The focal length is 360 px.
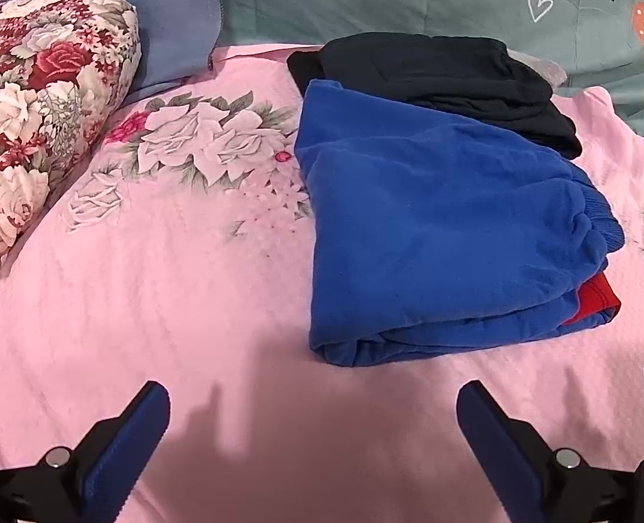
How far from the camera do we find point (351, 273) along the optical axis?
0.528 feet

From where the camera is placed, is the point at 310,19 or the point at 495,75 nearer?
the point at 495,75

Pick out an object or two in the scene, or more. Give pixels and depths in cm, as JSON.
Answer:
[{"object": "folded dark garment", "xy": [445, 77], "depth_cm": 25.9}, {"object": "pink bed sheet", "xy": [196, 274], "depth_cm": 21.3}]

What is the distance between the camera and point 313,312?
16.2 centimetres

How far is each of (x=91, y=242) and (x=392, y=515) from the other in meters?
0.26

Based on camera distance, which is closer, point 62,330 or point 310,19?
point 62,330

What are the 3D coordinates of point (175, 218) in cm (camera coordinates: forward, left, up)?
(24.5, 10.8, 3.3)

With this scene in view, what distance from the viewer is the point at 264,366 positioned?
17.4 cm

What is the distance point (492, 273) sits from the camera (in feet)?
0.52

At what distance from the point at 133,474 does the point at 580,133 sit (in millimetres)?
538

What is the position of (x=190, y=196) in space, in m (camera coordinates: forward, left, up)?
(0.261, 0.102, 0.051)

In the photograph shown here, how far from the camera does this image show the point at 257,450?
0.475 feet

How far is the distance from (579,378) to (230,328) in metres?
0.21

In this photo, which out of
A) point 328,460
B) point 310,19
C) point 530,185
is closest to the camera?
point 328,460

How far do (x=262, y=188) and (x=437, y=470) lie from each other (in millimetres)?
220

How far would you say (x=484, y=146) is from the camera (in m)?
0.22

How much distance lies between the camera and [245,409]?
0.519 ft

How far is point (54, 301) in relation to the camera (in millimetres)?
193
